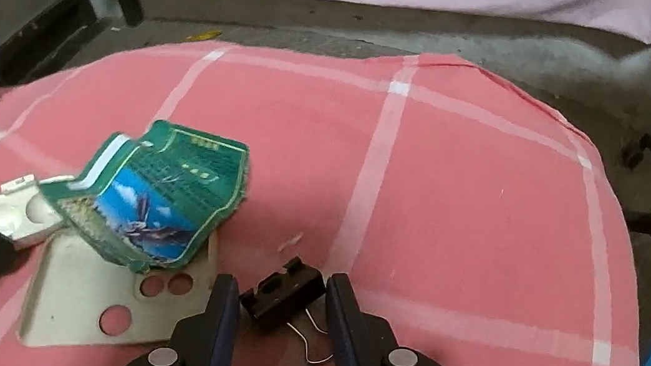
[request] If an object at the centre and the torn green packet located at <162, 201> were listed from left to right, would the torn green packet located at <162, 201> be listed after or before the centre object?
[reply] before
[request] Would turning the camera right reduce the error in centring the torn green packet located at <162, 201>?
[reply] no
